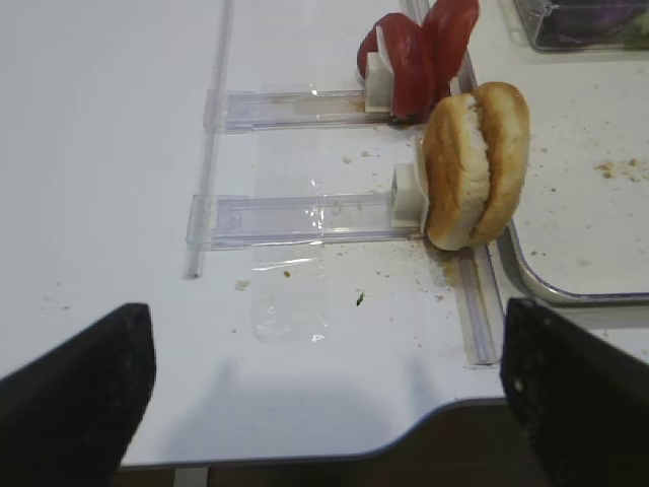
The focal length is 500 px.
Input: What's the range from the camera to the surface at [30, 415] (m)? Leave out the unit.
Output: 0.073
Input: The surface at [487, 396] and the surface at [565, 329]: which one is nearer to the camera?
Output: surface at [565, 329]
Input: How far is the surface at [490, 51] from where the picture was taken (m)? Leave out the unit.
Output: 0.414
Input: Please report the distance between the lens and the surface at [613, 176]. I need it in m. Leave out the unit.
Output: 0.341
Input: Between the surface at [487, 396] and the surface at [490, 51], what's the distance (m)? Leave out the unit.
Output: 0.281
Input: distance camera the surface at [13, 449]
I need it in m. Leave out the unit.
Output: 0.069
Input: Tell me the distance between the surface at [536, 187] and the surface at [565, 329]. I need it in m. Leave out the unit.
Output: 0.260
